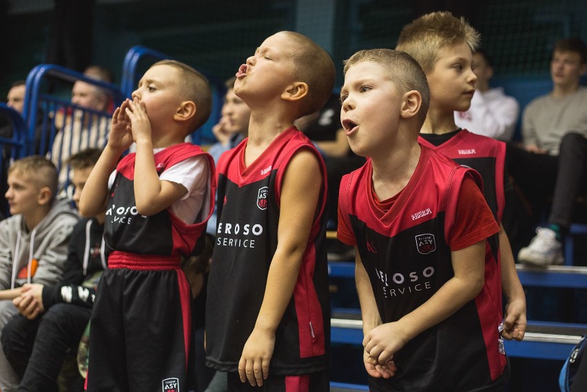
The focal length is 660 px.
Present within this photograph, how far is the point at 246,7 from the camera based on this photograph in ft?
19.5

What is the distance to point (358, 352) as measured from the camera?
349 centimetres

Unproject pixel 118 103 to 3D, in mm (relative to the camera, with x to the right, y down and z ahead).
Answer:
(-1136, -598, 4266)

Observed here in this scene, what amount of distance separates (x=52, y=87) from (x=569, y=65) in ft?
15.9

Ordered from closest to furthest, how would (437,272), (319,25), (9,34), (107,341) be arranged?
(437,272), (107,341), (319,25), (9,34)

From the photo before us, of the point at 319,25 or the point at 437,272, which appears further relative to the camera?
the point at 319,25

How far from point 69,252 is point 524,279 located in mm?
2052

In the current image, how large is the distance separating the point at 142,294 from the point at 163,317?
95mm

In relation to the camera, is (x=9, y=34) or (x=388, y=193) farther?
(x=9, y=34)

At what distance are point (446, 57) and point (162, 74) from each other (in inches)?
37.0

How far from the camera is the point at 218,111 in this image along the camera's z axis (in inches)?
197

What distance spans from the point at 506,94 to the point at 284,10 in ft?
7.04

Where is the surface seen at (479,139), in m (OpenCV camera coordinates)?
(0.57, -0.17, 2.01)

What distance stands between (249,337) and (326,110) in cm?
263

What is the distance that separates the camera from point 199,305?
2.80 m

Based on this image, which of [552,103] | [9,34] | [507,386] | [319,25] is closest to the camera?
[507,386]

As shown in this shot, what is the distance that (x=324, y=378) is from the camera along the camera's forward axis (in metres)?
1.80

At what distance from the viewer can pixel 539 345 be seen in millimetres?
2500

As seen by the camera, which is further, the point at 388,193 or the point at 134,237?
the point at 134,237

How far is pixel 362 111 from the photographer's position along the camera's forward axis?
163 cm

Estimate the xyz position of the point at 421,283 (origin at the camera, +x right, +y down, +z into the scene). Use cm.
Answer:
(32, 22, 162)

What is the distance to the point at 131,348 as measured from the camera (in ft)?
6.56

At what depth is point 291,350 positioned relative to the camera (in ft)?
5.70
